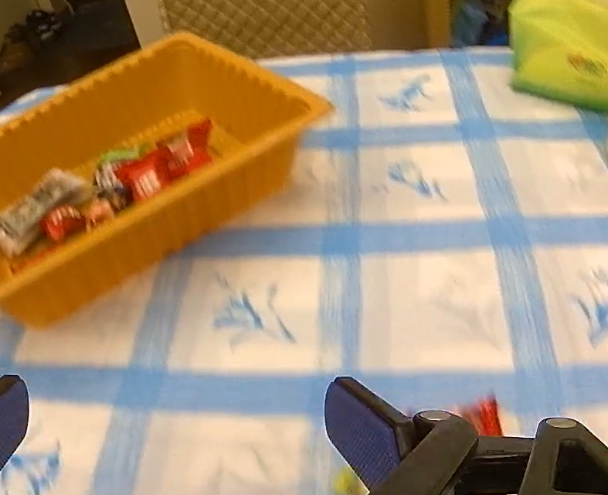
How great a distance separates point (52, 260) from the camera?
0.30m

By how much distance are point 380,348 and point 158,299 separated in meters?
0.14

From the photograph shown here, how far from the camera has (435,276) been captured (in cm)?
35.0

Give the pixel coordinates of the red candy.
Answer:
[484, 411]

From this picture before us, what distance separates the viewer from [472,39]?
0.98 metres

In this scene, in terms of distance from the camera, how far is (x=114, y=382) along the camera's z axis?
320 mm

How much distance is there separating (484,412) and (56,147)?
1.296ft

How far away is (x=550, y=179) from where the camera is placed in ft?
1.31

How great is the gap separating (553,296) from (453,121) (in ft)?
0.62

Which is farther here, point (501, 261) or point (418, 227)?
point (418, 227)

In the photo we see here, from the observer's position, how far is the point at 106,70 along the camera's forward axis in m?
0.47

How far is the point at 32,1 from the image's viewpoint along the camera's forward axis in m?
2.74

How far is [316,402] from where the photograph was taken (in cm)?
29.9

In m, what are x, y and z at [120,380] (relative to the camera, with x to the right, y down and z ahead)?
(-0.105, 0.078, 0.320)

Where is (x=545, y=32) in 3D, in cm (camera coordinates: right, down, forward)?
(20.9, -17.3, 43.0)

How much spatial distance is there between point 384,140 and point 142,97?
217 millimetres

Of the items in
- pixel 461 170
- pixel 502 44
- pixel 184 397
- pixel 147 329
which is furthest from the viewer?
pixel 502 44

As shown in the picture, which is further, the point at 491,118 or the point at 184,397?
the point at 491,118
